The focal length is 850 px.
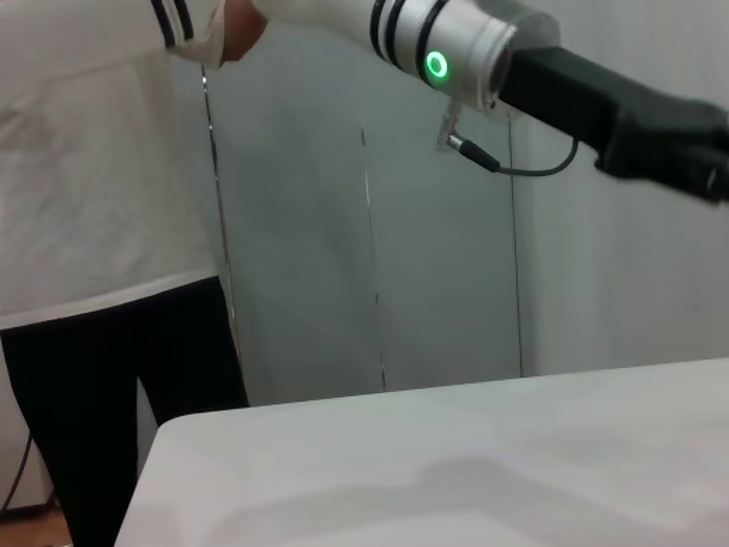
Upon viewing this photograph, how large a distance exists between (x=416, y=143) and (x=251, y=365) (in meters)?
0.741

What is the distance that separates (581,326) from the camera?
5.897 ft

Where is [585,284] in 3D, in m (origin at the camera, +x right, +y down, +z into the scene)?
(0.458, 0.022, 1.750)

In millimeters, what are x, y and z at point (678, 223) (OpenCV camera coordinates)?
(499, -79, 1340)

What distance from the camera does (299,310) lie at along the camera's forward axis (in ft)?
7.542

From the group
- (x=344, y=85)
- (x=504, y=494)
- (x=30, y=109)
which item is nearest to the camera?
(x=504, y=494)

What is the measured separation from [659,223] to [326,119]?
3.475ft

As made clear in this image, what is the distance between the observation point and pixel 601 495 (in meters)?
0.635

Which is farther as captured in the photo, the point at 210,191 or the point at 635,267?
the point at 210,191

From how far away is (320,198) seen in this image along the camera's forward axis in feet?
7.395

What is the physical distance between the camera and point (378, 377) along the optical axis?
92.03 inches

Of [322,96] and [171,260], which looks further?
[322,96]

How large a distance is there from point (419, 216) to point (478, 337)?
369 mm

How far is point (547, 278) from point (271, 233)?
29.00 inches

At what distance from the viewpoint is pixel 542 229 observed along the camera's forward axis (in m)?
2.018

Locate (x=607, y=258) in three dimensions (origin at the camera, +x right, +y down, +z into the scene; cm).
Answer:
(46.7, -2.8, 162.8)

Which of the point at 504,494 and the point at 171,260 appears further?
the point at 171,260

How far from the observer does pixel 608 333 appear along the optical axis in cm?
165.2

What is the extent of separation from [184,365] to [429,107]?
1.218 meters

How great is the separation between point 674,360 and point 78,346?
0.907 meters

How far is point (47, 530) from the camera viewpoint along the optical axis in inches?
88.25

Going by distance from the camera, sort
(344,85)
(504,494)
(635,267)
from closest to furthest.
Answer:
(504,494) < (635,267) < (344,85)

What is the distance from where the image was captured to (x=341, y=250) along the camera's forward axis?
7.467 ft
